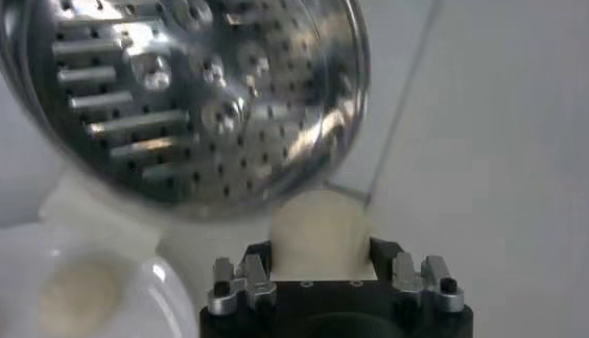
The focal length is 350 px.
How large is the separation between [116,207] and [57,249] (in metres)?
0.202

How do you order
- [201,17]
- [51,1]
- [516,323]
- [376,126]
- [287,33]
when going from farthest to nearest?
[376,126]
[516,323]
[287,33]
[201,17]
[51,1]

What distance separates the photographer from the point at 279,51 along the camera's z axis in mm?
381

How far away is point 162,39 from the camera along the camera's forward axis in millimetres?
326

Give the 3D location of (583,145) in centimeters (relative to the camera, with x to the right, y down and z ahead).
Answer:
(42.4, -3.4, 48.4)

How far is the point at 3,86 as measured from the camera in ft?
1.283

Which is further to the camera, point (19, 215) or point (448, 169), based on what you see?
point (448, 169)

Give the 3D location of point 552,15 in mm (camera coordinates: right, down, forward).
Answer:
(411, -245, 527)

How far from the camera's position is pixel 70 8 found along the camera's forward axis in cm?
29.2

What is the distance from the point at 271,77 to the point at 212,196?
0.142 metres

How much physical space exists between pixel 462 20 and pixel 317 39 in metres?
0.410

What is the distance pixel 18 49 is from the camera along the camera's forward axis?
25.1 centimetres

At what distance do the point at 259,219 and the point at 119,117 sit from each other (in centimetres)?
26.1

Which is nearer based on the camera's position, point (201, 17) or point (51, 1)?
point (51, 1)

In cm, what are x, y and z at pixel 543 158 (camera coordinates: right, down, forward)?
(36.6, -1.6, 48.7)

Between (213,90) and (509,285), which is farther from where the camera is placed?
(509,285)

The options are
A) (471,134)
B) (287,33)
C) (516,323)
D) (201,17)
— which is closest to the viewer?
(201,17)

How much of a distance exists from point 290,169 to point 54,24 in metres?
0.240

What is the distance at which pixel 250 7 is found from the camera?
369 mm

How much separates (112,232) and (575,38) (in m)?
0.670

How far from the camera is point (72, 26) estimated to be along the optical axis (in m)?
0.291

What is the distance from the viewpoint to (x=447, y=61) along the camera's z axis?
0.627 metres

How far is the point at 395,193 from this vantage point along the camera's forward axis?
572mm
